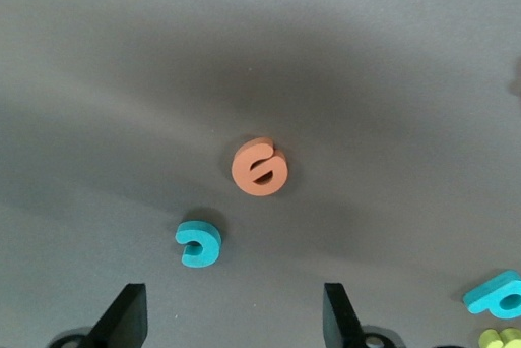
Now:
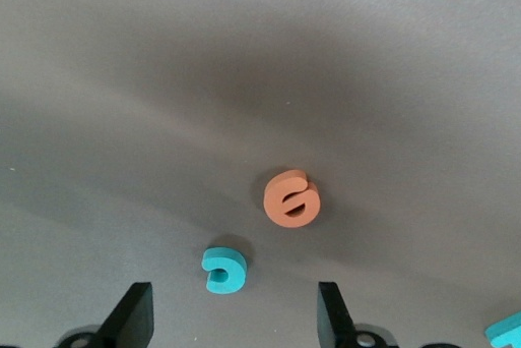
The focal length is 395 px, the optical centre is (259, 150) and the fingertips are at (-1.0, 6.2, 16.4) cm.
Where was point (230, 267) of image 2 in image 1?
[204, 240]
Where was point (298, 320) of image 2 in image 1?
[276, 294]
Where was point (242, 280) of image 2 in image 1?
[216, 252]
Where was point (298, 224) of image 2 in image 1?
[266, 192]
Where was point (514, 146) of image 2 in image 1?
[477, 105]
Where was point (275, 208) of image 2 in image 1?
[243, 176]
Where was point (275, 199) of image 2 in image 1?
[243, 167]
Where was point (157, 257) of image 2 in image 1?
[135, 236]
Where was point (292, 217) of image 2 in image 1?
[261, 185]
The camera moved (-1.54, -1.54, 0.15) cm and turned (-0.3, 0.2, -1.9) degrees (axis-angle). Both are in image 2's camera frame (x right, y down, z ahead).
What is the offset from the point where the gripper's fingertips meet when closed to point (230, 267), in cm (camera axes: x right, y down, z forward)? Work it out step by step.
Same point in image 1: (204, 240)
Lens distortion: small
Corrected for the turn = (204, 240) rotated by (0.3, -0.2, 1.9) degrees = (200, 236)
Shift in y = 236 - 267 = -31 px
Pixels from centre = 236 - 150 = 86 px
Depth = (focal length * move down - pixels from centre * move ahead) / shift = (395 * (-1.54) - 86 * 0.15) / (-31) = (-608.3 - 12.9) / (-31) = -621.2 / (-31) = 20.0 cm
Right of the camera = (x - centre x) * depth / focal length = (230 - 259) * 20.0 / 395 = -1.5 cm
Down from the camera = (y - centre y) * depth / focal length = (267 - 150) * 20.0 / 395 = 5.9 cm
Offset = (right, down, depth) - fingertips = (-1.5, 5.9, 20.0) - (-1.0, 6.2, 16.4) = (-0.5, -0.3, 3.6) cm
Would the fingertips close on that exact spot? no
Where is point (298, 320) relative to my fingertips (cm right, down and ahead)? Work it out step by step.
Same point in image 1: (276, 294)
Lens distortion: small
Corrected for the turn = (276, 294) rotated by (0.3, -0.2, 1.9) degrees = (270, 292)
Shift in x = 270 - 298 = -28 px
Pixels from centre = 270 - 259 = 11 px
Depth = (focal length * move right - pixels from centre * move ahead) / shift = (395 * (-1.54) - 11 * 0.15) / (-28) = (-608.3 - 1.65) / (-28) = -609.95 / (-28) = 21.8 cm
Right of the camera = (x - centre x) * depth / focal length = (298 - 259) * 21.8 / 395 = 2.2 cm
Down from the camera = (y - centre y) * depth / focal length = (320 - 150) * 21.8 / 395 = 9.4 cm
Offset = (right, down, depth) - fingertips = (2.2, 9.4, 21.8) - (-1.0, 6.2, 16.4) = (3.2, 3.2, 5.4) cm
Would the fingertips close on that exact spot? no
